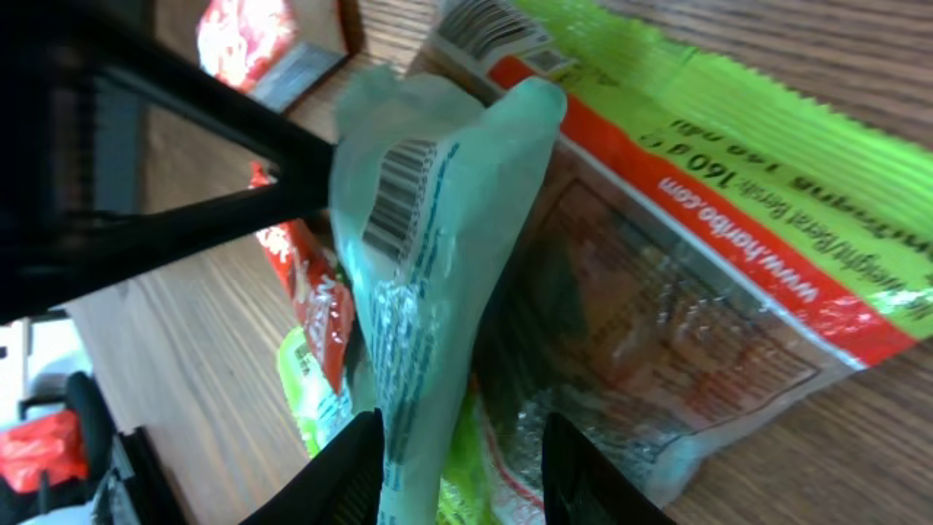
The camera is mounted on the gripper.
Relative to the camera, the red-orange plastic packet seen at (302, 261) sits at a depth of 15.6 cm.
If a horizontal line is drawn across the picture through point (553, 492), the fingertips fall above it.
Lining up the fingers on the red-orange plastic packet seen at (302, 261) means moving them 5.3 cm to the left and 0.6 cm up.
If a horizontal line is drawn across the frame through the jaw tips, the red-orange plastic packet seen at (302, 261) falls above it.
